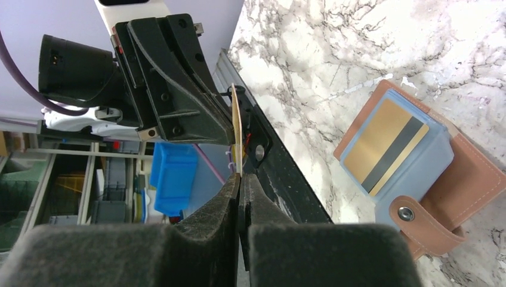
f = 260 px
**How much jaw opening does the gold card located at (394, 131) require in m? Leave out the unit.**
0.051

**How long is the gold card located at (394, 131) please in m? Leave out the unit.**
0.083

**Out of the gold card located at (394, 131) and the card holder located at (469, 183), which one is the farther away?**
gold card

